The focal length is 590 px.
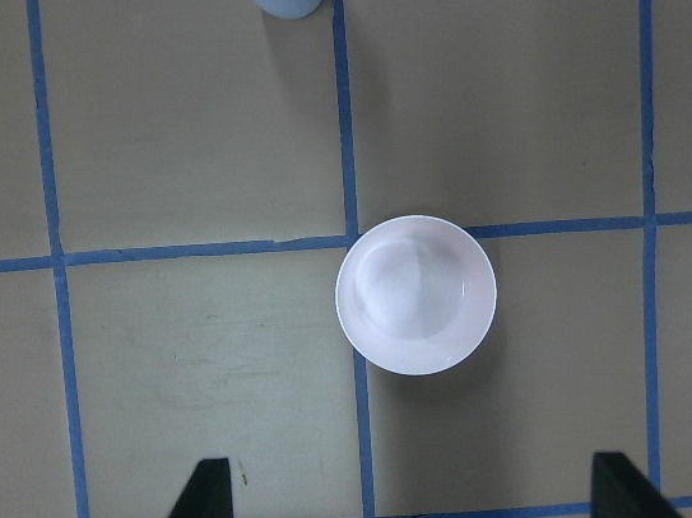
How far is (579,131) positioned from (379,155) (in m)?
0.16

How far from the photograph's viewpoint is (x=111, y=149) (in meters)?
0.48

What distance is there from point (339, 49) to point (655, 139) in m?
0.26

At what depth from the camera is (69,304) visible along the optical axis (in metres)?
0.49

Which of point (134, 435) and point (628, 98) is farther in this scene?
point (134, 435)

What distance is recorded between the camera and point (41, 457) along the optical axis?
1.646 feet

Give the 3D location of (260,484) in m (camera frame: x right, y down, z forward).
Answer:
(-0.071, 0.189, 0.499)

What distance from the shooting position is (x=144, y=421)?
1.630ft

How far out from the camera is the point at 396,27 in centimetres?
46.3

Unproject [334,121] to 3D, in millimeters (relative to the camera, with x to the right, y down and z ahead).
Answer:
(-9, -110, 471)

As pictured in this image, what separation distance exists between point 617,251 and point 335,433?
27.5 cm

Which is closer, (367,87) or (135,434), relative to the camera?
(367,87)

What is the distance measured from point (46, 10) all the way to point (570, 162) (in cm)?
43.2

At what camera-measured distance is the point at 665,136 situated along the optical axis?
0.46 m

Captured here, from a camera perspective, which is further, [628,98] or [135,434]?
[135,434]

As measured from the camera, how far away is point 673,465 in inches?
19.15

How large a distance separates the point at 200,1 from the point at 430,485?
1.426ft

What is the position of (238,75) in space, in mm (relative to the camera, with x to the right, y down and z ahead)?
(-85, -146, 471)

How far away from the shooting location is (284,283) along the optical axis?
0.48 m

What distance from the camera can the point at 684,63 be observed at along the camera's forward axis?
0.46 meters

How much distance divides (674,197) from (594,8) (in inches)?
6.44
